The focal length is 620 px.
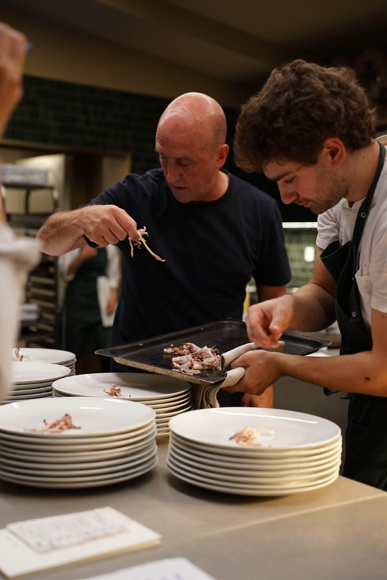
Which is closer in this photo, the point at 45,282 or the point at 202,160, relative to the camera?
the point at 202,160

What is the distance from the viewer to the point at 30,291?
6.02 meters

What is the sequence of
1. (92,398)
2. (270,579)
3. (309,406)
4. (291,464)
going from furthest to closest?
1. (309,406)
2. (92,398)
3. (291,464)
4. (270,579)

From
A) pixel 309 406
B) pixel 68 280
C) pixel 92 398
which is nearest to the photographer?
pixel 92 398

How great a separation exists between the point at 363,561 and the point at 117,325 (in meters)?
1.69

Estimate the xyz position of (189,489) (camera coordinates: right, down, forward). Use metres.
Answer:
(-0.01, 0.39, 1.19)

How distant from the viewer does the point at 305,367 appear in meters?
1.60

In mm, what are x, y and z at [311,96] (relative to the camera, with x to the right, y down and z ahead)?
(290, -476, 1515)

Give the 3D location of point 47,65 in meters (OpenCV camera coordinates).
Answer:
(-1.37, -2.12, 5.79)

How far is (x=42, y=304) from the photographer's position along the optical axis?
19.2 feet

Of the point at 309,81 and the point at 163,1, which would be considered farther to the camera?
the point at 163,1

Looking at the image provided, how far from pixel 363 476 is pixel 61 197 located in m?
5.07

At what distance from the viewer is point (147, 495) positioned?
1.15m

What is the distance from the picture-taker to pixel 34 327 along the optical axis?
19.2 ft

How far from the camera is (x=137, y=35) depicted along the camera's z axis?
5965 millimetres

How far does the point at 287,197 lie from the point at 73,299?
4.09 metres

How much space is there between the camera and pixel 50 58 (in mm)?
5809

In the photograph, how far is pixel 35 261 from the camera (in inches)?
30.1

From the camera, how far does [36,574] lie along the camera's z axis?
858mm

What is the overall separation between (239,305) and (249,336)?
856 millimetres

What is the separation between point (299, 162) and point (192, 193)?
0.78 meters

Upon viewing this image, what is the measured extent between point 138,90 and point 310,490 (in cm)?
597

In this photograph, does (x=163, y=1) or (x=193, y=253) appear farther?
(x=163, y=1)
